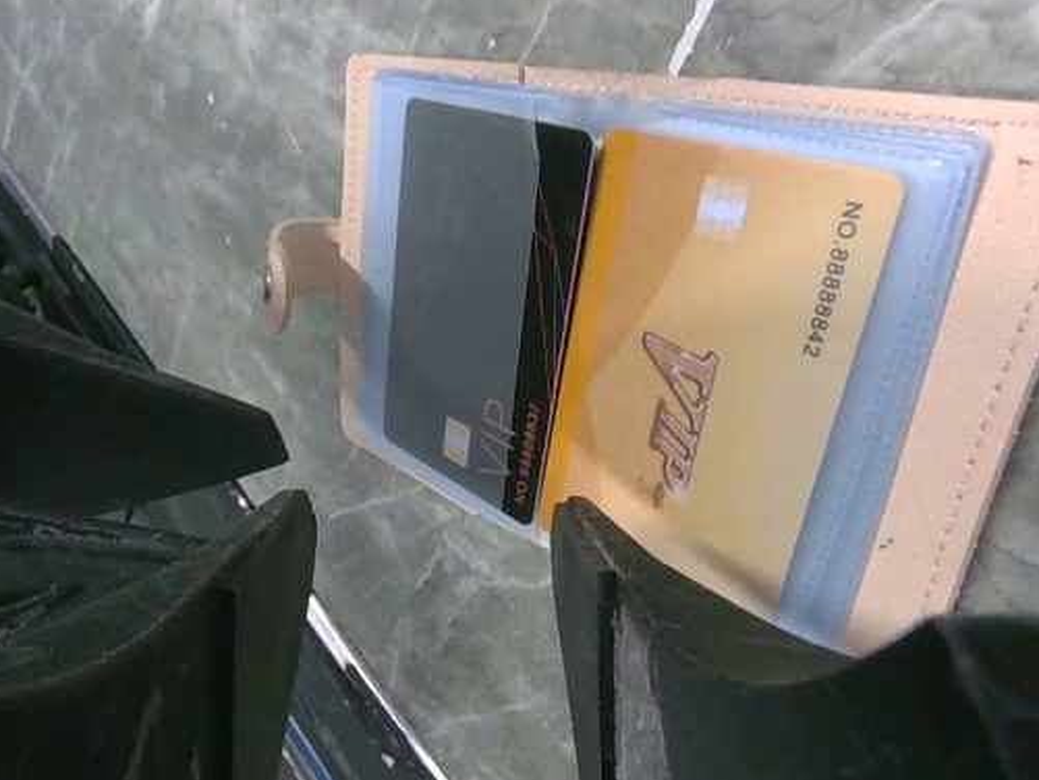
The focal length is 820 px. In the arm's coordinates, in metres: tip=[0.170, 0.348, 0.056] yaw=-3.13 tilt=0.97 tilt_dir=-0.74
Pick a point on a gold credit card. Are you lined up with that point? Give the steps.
Gold credit card: at (731, 268)
Where the gripper would land if lowered vertically: (569, 458)
Error right in the picture ~ 0.032 m
Error up in the picture ~ 0.043 m
Picture right, in the arm's axes = (cos(yaw), sin(yaw)) = (cos(-3.13), sin(-3.13)) = (-1.000, -0.012)
Picture up, in the arm's axes = (-sin(yaw), cos(yaw)) = (0.012, -1.000)
Move = error right * picture right + error up * picture up = 0.032 * (-1.000, -0.012) + 0.043 * (0.012, -1.000) = (-0.031, -0.043) m
Goal = tip + move = (0.170, 0.348) + (-0.031, -0.043) = (0.139, 0.305) m
Distance to move = sqrt((-0.031)**2 + (-0.043)**2) = 0.053 m
Lined up (within 0.02 m)? 0.053 >= 0.02, so no
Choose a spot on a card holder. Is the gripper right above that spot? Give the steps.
Card holder: at (1002, 177)
Where the gripper would land if lowered vertically: (569, 458)
Error right in the picture ~ 0.070 m
Error up in the picture ~ 0.058 m
Picture right, in the arm's axes = (cos(yaw), sin(yaw)) = (cos(-3.13), sin(-3.13)) = (-1.000, -0.012)
Picture up, in the arm's axes = (-sin(yaw), cos(yaw)) = (0.012, -1.000)
Move = error right * picture right + error up * picture up = 0.070 * (-1.000, -0.012) + 0.058 * (0.012, -1.000) = (-0.069, -0.059) m
Goal = tip + move = (0.170, 0.348) + (-0.069, -0.059) = (0.101, 0.289) m
Distance to move = sqrt((-0.069)**2 + (-0.059)**2) = 0.091 m
Lined up (within 0.02 m)? 0.091 >= 0.02, so no
